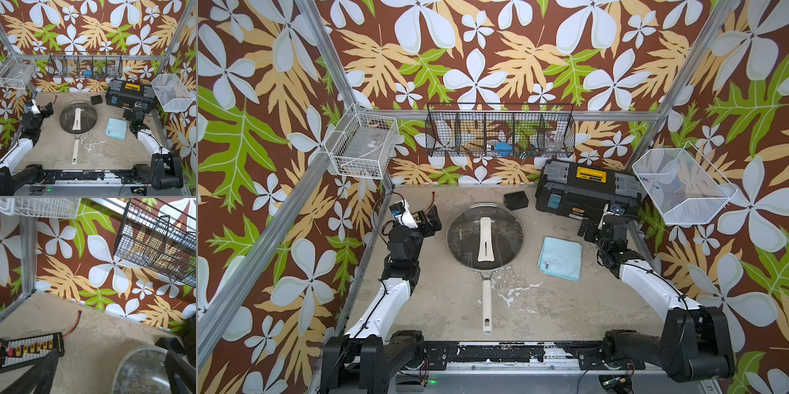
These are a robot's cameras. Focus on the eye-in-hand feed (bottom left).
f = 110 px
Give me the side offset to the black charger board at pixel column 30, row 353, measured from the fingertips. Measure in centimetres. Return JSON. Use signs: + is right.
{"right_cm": -21.0}
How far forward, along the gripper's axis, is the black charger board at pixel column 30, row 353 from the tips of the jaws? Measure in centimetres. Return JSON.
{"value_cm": 12.3}
